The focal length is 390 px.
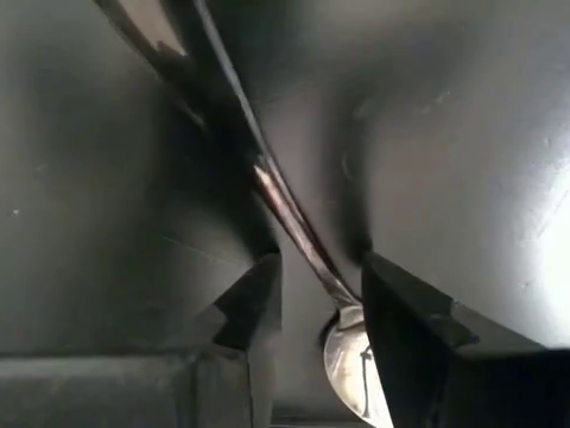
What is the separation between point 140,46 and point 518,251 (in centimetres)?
11.6

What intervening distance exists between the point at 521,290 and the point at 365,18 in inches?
4.20

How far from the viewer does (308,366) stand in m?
0.140

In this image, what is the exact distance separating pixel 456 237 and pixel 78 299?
0.108 metres

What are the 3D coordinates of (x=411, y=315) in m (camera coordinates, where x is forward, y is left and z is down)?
(0.072, -0.024, 0.019)

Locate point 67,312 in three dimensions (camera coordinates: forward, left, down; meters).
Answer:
(0.108, 0.063, 0.028)

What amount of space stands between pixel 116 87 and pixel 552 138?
9.9 centimetres

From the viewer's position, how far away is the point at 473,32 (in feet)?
0.249

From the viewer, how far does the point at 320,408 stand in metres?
0.159

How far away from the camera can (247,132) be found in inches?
3.26

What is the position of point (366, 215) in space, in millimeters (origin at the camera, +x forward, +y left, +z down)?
(101, -21, 0)

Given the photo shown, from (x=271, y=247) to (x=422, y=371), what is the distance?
49mm

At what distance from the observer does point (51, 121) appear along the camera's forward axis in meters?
0.075

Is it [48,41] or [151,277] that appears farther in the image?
[151,277]

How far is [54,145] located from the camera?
0.256 ft

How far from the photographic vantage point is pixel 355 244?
0.349 feet

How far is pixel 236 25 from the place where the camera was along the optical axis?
0.229 ft

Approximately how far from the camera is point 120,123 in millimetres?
77

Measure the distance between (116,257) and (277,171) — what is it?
0.048 meters

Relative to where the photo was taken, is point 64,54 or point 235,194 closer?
point 64,54

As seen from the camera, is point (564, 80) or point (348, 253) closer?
point (564, 80)
